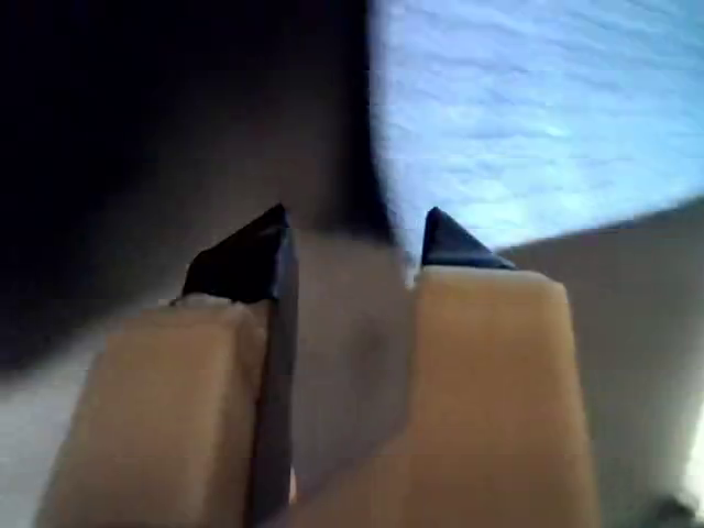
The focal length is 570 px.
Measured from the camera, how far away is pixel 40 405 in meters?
0.207

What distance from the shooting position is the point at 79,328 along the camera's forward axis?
0.203 m

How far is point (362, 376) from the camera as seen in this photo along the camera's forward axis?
0.277 m

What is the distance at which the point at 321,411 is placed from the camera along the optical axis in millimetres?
272

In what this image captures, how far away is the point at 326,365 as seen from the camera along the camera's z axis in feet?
0.864

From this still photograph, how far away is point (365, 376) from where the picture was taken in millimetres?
278

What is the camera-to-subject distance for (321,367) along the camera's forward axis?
0.263m

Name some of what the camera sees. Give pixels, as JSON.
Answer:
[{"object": "cloth", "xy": [528, 122]}]
